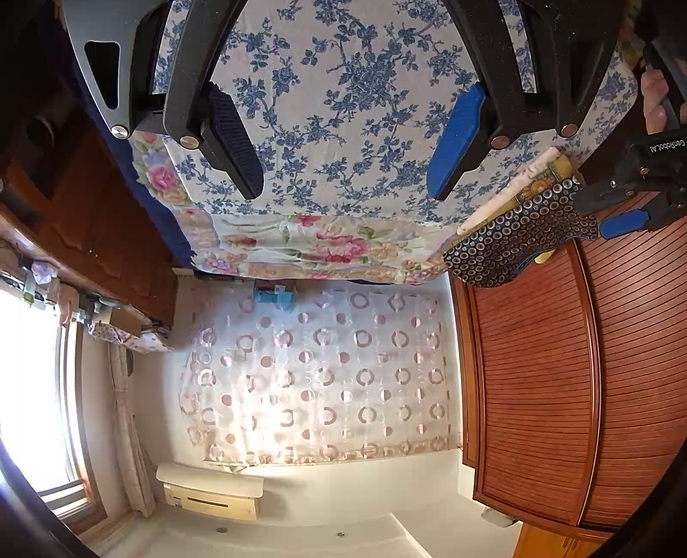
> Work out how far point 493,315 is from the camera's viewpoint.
111.9 centimeters
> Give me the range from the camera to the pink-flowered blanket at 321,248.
115.2 centimeters
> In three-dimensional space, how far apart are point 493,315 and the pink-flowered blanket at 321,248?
87.2 centimeters
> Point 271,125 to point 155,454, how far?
245.4 centimeters
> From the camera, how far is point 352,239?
108.0 centimeters
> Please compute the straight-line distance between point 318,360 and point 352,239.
119.9 centimeters
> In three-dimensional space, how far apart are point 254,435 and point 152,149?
191.1 centimeters
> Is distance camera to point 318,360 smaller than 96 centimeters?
no
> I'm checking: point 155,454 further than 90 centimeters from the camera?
yes
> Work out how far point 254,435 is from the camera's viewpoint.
160.5 centimeters
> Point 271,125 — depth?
27.3 centimeters
